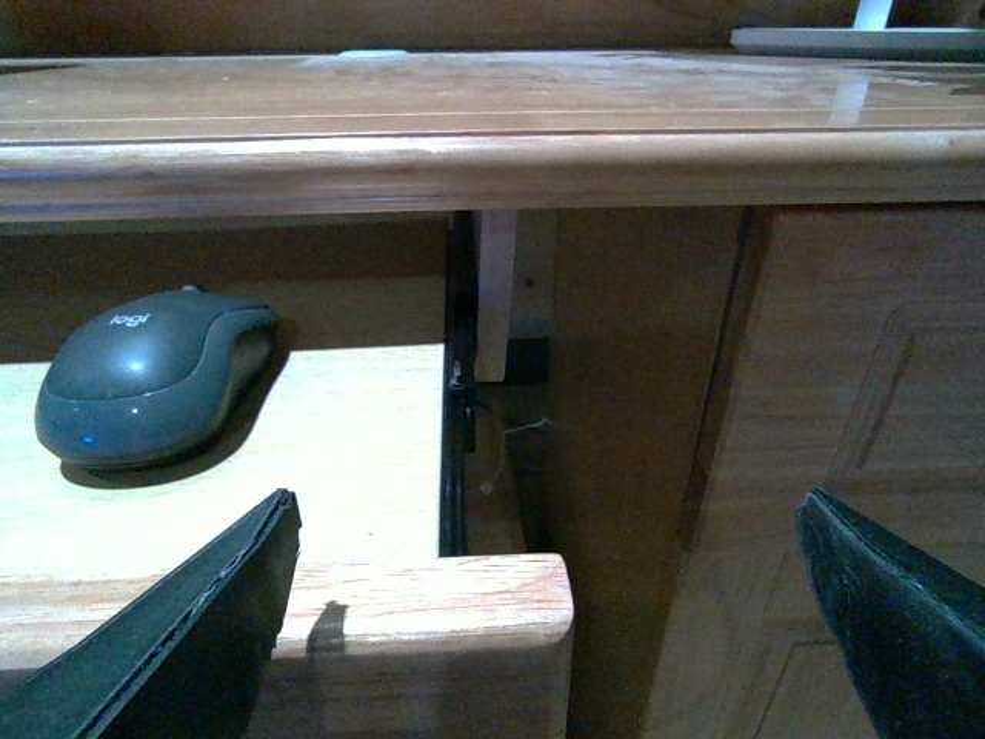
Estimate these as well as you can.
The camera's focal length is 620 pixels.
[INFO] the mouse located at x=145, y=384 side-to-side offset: 0.105 metres left
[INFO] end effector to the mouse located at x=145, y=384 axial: 0.070 metres
